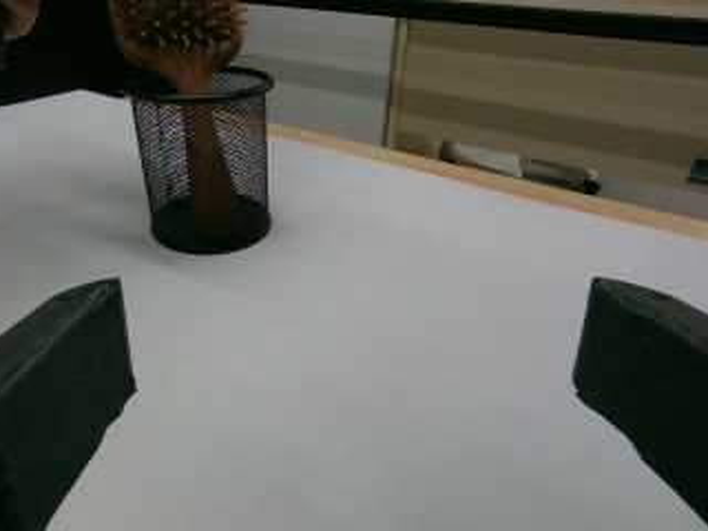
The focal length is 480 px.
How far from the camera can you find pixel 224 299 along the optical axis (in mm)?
265

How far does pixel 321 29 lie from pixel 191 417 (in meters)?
1.478

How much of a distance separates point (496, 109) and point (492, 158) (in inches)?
22.36

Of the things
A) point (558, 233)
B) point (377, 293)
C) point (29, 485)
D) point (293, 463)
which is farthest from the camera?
point (558, 233)

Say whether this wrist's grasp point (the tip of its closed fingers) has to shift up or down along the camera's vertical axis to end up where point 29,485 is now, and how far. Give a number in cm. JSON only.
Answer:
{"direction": "down", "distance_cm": 2.0}

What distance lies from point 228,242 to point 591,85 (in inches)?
48.94

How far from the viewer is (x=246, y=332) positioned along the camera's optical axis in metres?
0.243

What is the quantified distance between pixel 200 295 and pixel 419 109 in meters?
1.346

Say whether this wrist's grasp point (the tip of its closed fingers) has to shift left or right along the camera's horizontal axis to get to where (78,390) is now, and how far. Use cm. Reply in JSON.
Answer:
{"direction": "left", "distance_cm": 4.0}

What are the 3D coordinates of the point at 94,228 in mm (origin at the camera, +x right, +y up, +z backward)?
(-181, 25, -317)

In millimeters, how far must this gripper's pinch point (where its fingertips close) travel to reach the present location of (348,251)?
211

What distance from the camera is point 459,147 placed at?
2.002 meters

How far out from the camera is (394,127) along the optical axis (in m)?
1.530

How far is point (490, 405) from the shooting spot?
22.0cm

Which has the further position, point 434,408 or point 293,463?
point 434,408

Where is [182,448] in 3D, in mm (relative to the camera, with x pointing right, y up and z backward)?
(-68, -72, -183)

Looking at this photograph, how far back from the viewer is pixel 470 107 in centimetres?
142.1

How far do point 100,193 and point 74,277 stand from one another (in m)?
0.121

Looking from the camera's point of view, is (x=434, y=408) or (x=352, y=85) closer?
(x=434, y=408)

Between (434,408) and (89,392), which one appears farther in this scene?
(434,408)

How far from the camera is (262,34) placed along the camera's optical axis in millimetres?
1532

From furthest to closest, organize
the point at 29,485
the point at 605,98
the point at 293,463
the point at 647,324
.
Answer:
the point at 605,98
the point at 293,463
the point at 647,324
the point at 29,485

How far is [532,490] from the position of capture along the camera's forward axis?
186 millimetres

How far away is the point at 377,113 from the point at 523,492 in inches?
56.43

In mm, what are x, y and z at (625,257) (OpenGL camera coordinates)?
(184, 5, -347)

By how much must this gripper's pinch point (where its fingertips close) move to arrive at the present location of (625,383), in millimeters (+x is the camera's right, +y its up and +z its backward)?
(47, -11, 28)

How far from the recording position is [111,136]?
47.6cm
